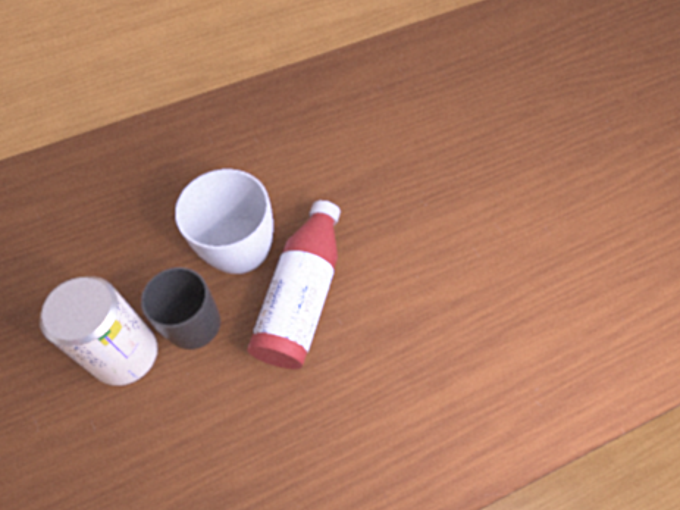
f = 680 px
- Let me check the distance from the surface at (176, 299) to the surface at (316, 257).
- 6.1 in
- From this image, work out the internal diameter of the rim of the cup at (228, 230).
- 3.5 in
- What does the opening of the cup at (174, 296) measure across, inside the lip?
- 2.3 in
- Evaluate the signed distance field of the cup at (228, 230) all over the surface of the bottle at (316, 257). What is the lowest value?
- 0.7 in
